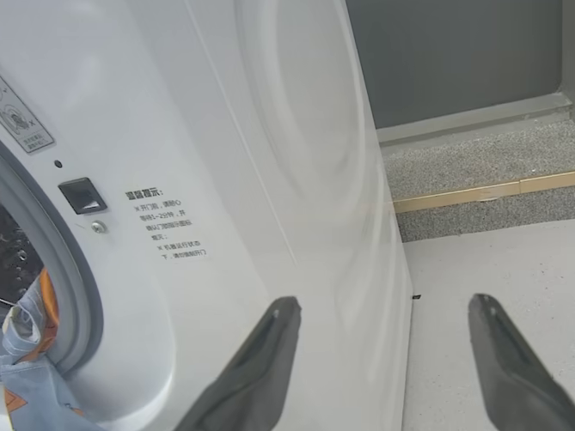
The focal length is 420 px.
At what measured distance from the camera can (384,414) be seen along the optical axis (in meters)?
0.476

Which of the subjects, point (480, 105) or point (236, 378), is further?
point (480, 105)

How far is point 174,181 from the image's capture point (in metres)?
0.246

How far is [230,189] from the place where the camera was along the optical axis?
25.9 cm

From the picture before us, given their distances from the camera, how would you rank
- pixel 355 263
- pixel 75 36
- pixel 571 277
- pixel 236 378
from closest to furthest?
pixel 236 378 < pixel 75 36 < pixel 355 263 < pixel 571 277

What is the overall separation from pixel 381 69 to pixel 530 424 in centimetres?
107.4

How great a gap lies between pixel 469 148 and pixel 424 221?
0.246m

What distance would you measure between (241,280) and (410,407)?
43.8 centimetres

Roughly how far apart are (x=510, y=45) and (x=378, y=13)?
0.315 metres

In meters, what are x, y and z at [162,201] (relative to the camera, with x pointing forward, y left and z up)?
(0.255, 0.067, 0.007)

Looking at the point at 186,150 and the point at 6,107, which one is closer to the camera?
the point at 186,150

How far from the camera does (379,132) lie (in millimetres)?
1121

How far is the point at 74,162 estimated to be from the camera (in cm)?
28.1

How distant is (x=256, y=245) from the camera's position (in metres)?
0.274

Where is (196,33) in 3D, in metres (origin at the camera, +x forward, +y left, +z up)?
(0.248, 0.047, 0.096)

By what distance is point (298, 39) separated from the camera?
0.385m

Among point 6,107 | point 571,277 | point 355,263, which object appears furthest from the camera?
point 571,277

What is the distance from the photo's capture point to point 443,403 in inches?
22.07

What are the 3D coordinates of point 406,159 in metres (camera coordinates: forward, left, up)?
(1.058, -0.300, 0.145)

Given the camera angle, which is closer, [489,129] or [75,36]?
[75,36]

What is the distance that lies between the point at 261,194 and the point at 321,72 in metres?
0.199

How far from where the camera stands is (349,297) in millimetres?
416

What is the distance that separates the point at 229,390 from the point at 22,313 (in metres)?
0.392
